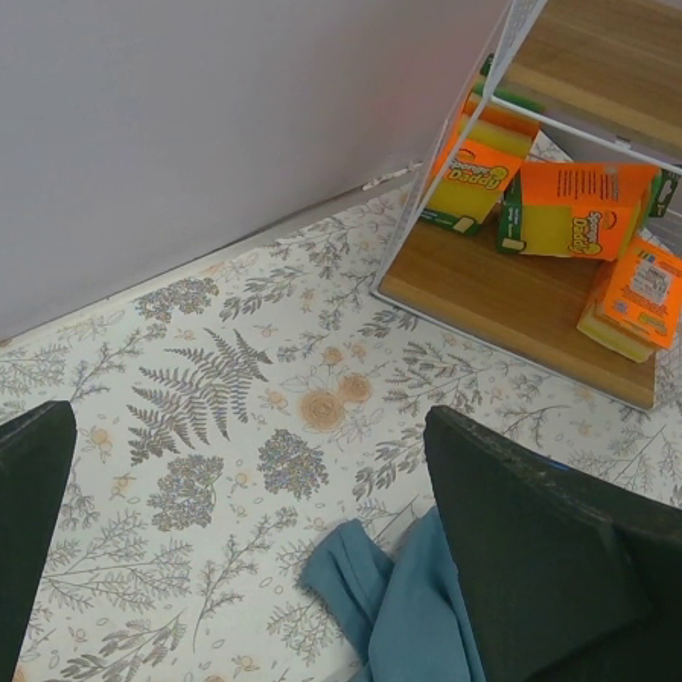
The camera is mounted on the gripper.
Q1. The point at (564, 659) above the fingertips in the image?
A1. no

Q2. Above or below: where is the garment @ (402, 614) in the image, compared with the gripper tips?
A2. below

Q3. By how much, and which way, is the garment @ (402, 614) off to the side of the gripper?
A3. right: 9.9 cm

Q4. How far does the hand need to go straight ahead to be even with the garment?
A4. roughly 3.3 cm

